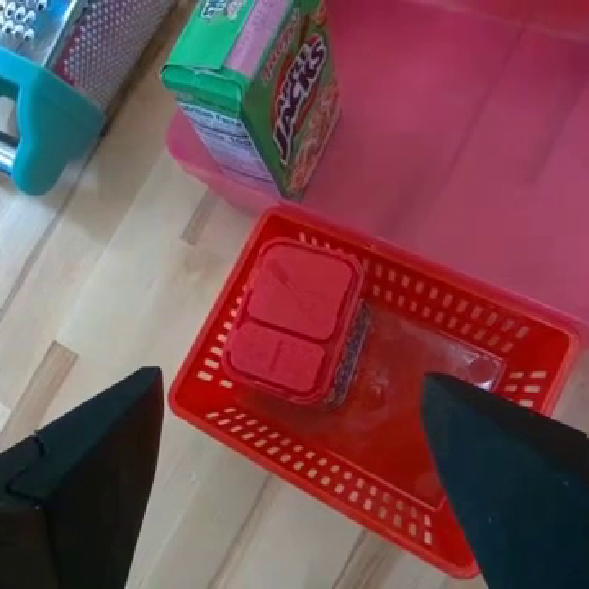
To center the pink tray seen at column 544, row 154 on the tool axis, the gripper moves 155 millimetres to the right and 31 millimetres up.
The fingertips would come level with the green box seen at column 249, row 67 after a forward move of 133 millimetres.
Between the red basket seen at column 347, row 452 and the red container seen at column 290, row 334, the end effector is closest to the red container.
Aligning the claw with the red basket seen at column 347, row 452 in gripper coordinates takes 44 millimetres to the right and 117 millimetres down.
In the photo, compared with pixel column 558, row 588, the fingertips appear higher.
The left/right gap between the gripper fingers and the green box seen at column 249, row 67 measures 9 millimetres to the left.
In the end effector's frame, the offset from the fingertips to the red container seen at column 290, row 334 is 8 millimetres to the right, 33 millimetres down and 104 millimetres forward.
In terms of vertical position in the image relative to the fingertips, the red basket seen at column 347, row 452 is further down.
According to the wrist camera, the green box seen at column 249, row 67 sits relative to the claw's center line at 70 millimetres up.
